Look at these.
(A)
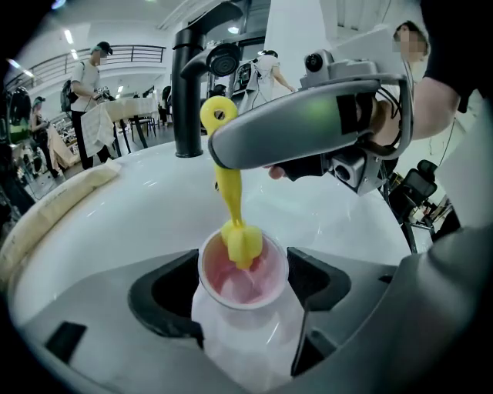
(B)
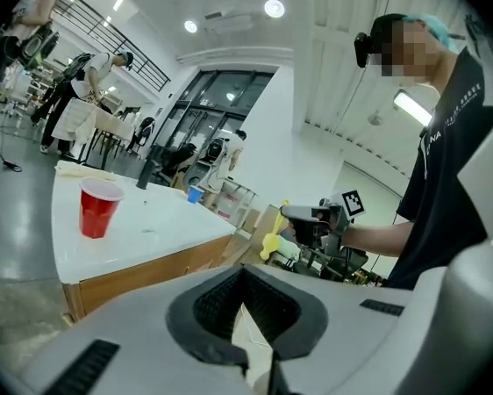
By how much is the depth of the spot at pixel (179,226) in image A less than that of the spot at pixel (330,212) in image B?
175 mm.
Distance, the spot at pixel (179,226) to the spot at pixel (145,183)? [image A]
71 mm.
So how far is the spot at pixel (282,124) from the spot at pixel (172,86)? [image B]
5004 mm.
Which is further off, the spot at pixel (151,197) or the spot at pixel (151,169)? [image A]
The spot at pixel (151,169).
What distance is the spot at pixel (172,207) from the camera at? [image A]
99 mm.
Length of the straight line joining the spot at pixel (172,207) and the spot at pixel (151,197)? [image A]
27 mm.
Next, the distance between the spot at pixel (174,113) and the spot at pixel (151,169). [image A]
82 mm.
